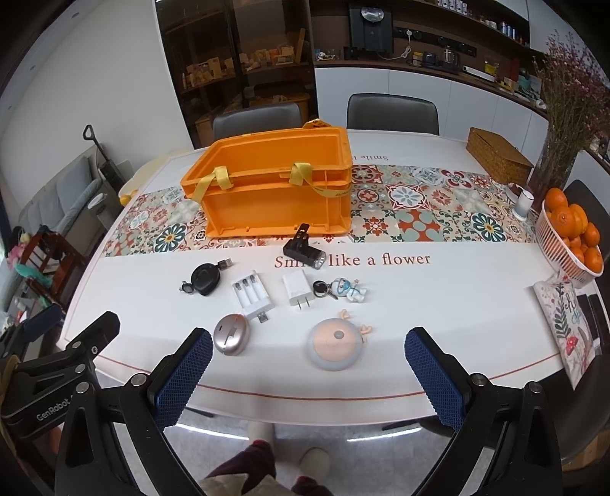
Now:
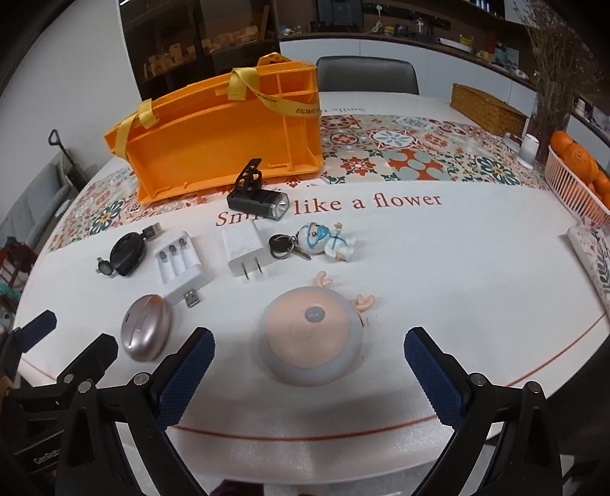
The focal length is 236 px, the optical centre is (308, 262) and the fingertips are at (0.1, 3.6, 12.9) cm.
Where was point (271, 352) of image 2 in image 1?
[315, 352]
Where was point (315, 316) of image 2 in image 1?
[339, 335]
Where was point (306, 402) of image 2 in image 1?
[329, 380]
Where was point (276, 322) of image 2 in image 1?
[319, 337]
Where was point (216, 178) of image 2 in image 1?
[271, 227]
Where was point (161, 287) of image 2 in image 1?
[240, 309]
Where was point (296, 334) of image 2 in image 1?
[329, 344]
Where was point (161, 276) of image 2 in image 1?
[239, 301]
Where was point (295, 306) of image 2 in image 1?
[329, 329]
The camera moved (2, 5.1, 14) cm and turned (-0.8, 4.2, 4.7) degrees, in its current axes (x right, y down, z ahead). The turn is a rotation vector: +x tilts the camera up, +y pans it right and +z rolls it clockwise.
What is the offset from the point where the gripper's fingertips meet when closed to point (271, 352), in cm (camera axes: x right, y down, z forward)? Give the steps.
In image 1: (315, 352)
Lens distortion: too large to triangulate
Estimated depth ≈ 13.8 cm
Right of the camera ≈ -2.3 cm
Down from the camera ≈ 5.6 cm
From the fingertips = (right, down, depth) - fingertips = (-2.3, 5.6, 13.8) - (0.1, 3.6, 12.9) = (-2.4, 2.0, 0.9) cm
Is that point where the fingertips would close? no
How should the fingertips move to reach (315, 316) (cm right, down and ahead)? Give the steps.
In image 1: (339, 335)
Lens distortion: too large to triangulate
Estimated depth ≈ 14.5 cm
Right of the camera = (x - centre x) * depth / focal length = (315 - 308) * 14.5 / 236 = 0.4 cm
Down from the camera = (y - centre y) * depth / focal length = (316 - 262) * 14.5 / 236 = 3.3 cm
From the fingertips = (right, down, depth) - fingertips = (0.4, 3.3, 14.5) - (0.1, 3.6, 12.9) = (0.3, -0.3, 1.6) cm
Is that point where the fingertips would close? no
